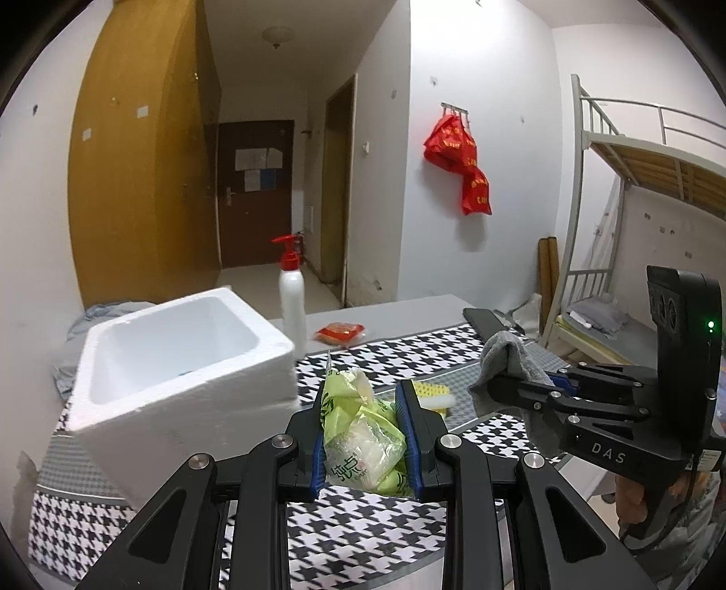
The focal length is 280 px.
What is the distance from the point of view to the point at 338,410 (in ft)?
0.29

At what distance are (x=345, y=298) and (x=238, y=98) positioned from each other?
3.17m

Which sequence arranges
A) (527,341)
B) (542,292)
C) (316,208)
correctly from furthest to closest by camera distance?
(316,208), (542,292), (527,341)

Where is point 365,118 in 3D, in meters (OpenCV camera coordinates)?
(0.006, -1.393, 1.615)

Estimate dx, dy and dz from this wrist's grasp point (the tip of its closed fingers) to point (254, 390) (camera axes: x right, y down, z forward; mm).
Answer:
(-76, 17, 48)

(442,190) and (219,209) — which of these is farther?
(219,209)

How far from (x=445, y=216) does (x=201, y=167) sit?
7.319 ft

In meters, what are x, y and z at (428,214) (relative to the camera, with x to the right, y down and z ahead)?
(0.355, -0.566, 1.465)

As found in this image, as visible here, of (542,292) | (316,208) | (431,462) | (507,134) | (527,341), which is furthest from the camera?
(316,208)

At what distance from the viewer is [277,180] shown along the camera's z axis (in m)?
3.36

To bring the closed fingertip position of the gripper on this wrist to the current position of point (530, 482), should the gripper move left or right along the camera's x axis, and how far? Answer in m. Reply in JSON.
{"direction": "right", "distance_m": 0.045}

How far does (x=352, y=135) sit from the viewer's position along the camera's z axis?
73.04 inches

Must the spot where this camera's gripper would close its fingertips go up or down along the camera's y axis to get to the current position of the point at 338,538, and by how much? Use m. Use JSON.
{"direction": "down", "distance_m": 0.168}

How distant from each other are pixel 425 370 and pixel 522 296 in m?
2.09

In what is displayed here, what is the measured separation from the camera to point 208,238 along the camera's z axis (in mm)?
2653

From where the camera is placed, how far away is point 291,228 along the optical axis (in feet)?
12.25

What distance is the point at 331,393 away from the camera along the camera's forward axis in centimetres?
9.5

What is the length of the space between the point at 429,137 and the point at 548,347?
4.909 ft

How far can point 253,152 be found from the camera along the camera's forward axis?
3.06 meters

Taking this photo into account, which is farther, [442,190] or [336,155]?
[336,155]

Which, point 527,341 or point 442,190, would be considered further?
point 442,190

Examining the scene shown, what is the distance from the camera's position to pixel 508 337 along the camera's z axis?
156mm

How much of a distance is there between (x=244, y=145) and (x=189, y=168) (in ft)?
5.93

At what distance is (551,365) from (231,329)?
1.772 ft

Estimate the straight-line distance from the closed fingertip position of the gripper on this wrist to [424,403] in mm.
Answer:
237

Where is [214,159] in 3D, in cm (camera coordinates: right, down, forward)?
(-193.2, -199.6, 279.0)

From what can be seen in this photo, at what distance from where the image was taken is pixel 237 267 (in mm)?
3626
